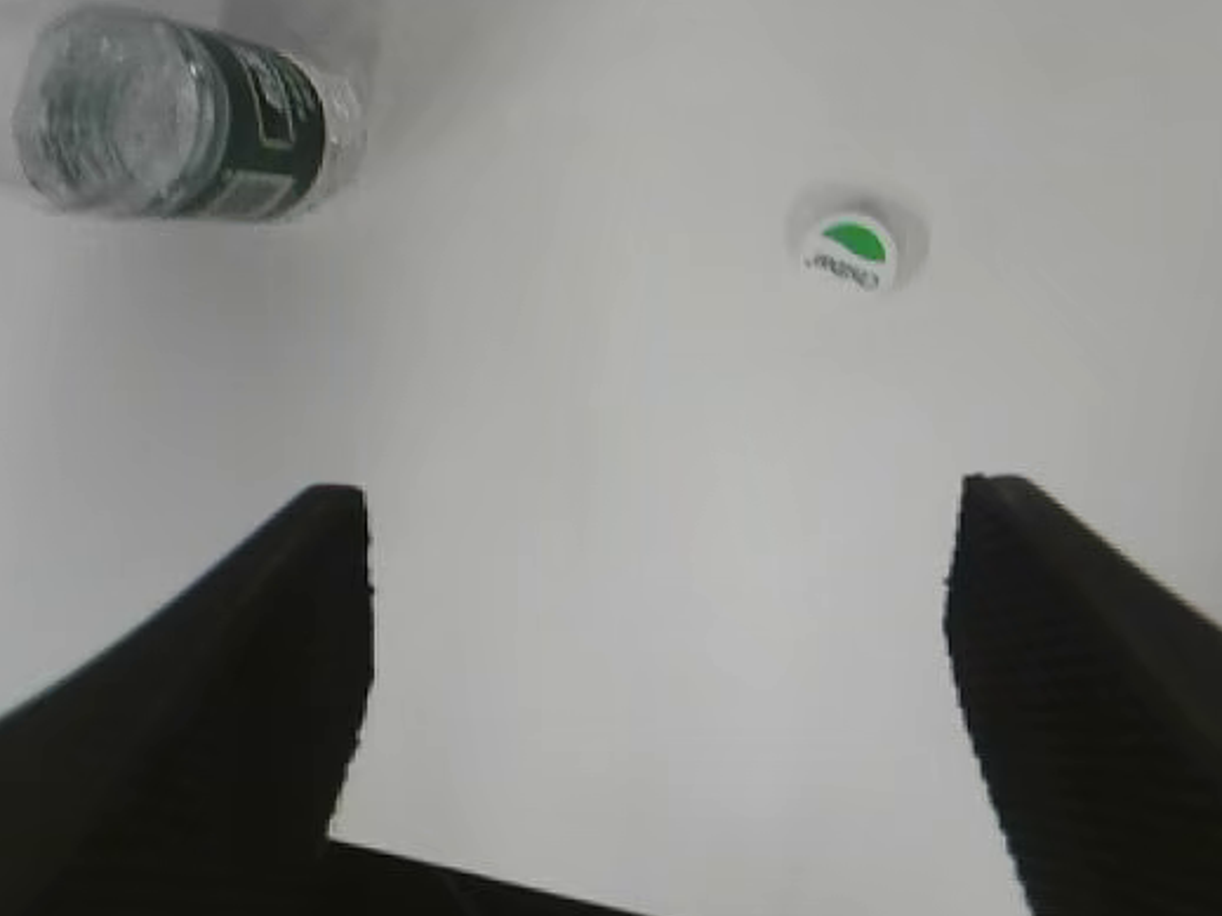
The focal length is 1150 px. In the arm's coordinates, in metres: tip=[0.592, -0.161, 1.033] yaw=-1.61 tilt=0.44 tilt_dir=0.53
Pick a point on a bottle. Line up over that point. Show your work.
Bottle: at (111, 109)
Going straight down, the gripper lands at: (839, 359)
Gap right in the image ~ -0.165 m
Gap up in the image ~ 0.068 m
Image right, in the arm's axes = (cos(yaw), sin(yaw)) = (cos(-1.61), sin(-1.61)) = (-0.039, -0.999)
Image up, in the arm's axes = (-sin(yaw), cos(yaw)) = (0.999, -0.039)
Move = gap right * image right + gap up * image up = -0.165 * (-0.039, -0.999) + 0.068 * (0.999, -0.039) = (0.074, 0.162) m
Target = tip + move = (0.592, -0.161) + (0.074, 0.162) = (0.666, 0.001) m
Length of the move = sqrt(0.074**2 + 0.162**2) = 0.178 m
Lined up before the move (within 0.02 m)? 0.178 >= 0.02, so no
